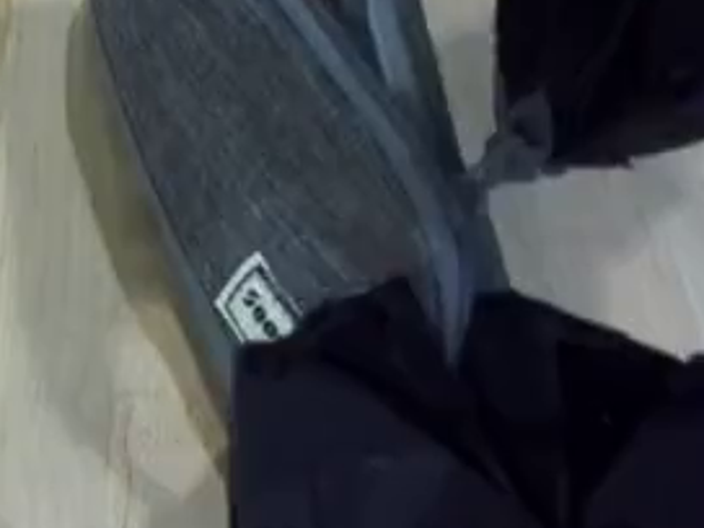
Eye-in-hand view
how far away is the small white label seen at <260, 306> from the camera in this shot Roughly 212 mm.
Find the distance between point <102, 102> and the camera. Depth: 310 mm.
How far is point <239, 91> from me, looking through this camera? It's about 211 mm away.
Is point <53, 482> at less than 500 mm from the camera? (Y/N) Y.
